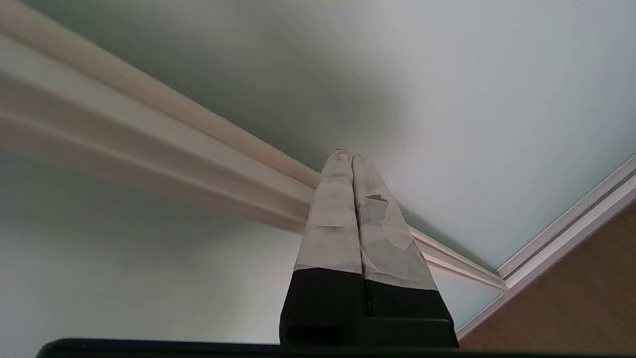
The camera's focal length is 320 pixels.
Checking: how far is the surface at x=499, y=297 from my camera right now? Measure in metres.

Approximately 0.754 metres

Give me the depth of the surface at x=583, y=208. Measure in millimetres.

Approximately 728 millimetres

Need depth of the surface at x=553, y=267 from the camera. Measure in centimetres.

Approximately 75.9 centimetres

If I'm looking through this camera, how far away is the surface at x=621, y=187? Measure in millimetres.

Approximately 718 millimetres

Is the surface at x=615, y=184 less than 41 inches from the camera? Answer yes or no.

Yes

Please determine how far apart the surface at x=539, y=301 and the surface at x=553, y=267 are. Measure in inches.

Approximately 3.5 inches

